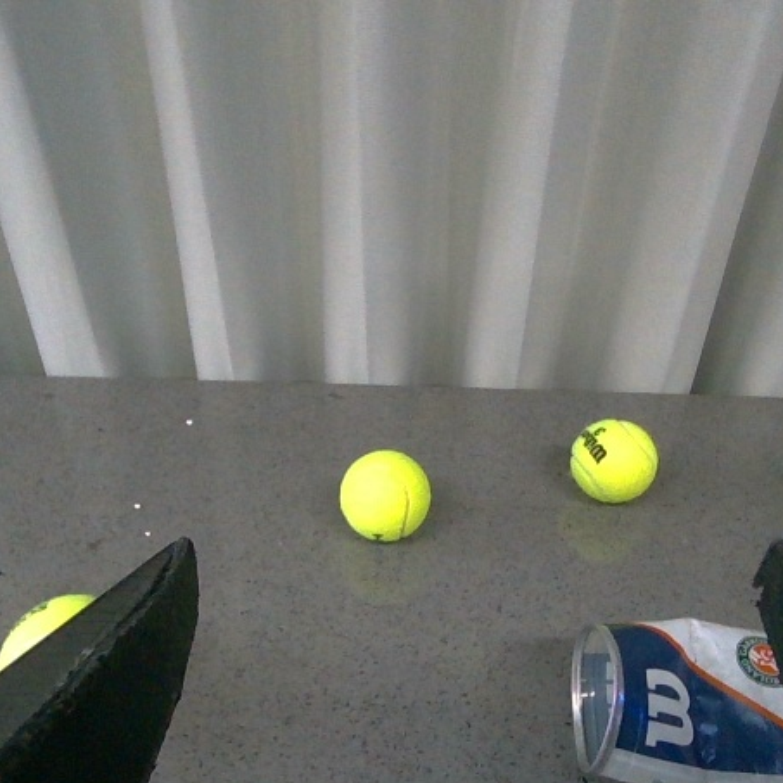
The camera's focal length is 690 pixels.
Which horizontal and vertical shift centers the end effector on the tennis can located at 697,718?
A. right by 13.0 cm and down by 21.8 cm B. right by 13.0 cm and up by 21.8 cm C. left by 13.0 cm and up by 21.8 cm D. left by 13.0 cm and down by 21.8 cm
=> A
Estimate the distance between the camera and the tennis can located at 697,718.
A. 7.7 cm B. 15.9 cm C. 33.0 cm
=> C
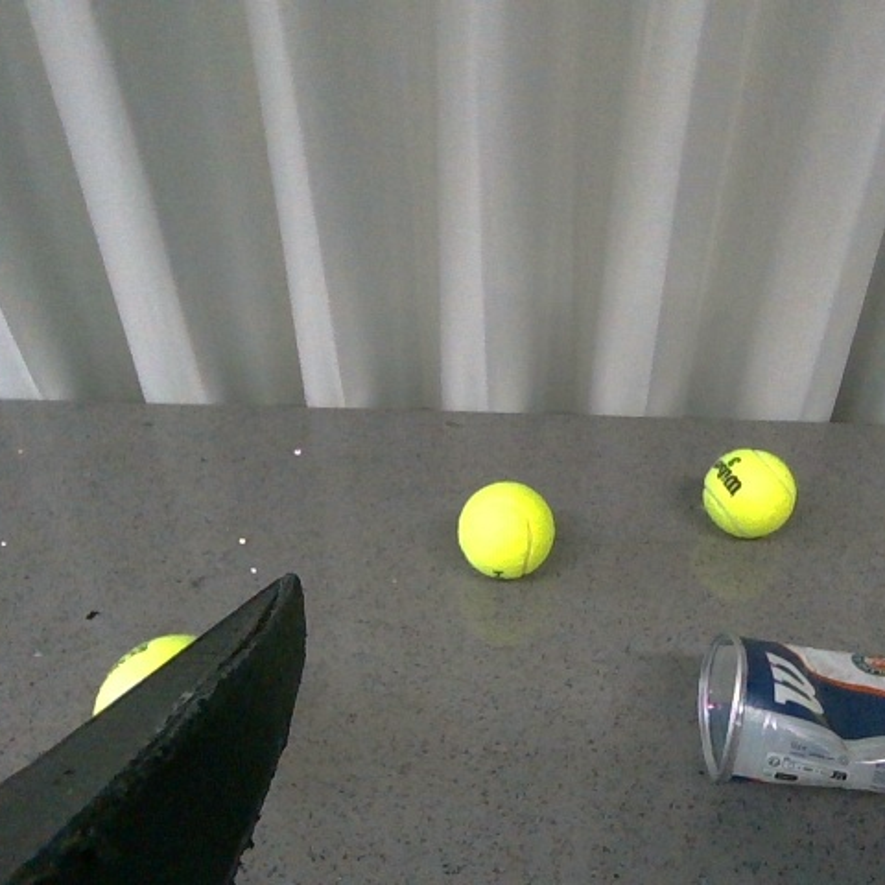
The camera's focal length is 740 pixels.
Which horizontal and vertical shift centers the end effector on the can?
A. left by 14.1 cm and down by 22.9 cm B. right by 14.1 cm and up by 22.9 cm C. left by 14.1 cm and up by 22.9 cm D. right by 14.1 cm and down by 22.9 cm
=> D
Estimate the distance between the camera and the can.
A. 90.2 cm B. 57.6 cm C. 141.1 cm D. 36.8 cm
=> D
